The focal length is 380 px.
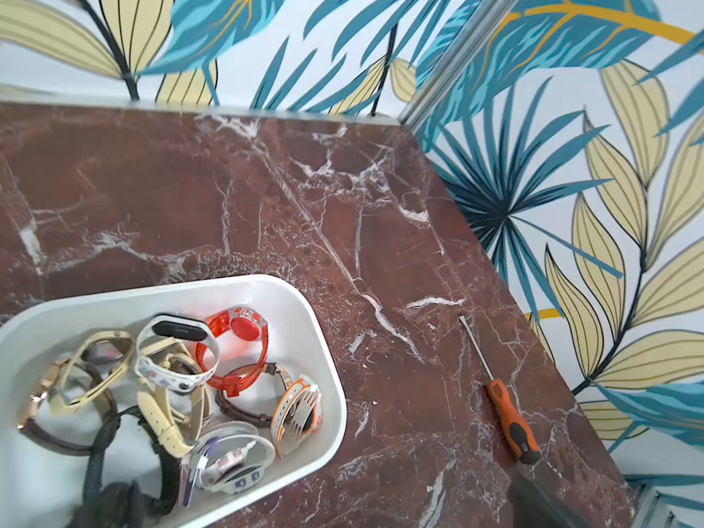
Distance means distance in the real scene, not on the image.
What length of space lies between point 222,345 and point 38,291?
0.520 ft

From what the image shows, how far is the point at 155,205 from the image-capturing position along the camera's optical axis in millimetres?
402

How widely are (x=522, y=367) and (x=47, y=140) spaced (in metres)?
0.674

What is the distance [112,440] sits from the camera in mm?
268

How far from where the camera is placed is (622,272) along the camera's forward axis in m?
0.614

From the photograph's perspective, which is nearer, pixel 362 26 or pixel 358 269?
pixel 358 269

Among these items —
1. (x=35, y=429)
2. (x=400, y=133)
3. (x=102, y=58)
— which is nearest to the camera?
(x=35, y=429)

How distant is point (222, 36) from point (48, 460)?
462mm

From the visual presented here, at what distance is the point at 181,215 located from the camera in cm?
41.4

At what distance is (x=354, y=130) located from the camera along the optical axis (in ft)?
2.256

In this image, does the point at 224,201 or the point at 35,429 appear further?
the point at 224,201

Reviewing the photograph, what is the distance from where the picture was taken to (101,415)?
0.281 m

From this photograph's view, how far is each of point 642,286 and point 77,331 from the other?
2.338 ft

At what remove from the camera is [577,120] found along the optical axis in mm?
628

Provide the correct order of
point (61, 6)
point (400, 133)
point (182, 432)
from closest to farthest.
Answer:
point (182, 432), point (61, 6), point (400, 133)

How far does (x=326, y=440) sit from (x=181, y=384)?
127 millimetres

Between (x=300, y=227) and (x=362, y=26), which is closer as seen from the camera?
(x=300, y=227)

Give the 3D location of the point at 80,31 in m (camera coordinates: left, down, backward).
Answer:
(0.285, -0.228, -0.390)

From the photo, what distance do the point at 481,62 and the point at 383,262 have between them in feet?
1.381

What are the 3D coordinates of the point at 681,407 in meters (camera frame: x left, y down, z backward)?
(-0.477, 0.197, -0.588)

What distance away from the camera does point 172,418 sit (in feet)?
0.895

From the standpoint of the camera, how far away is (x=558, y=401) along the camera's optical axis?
61.2 centimetres

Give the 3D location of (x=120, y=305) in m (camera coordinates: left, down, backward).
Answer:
(0.177, 0.030, -0.280)
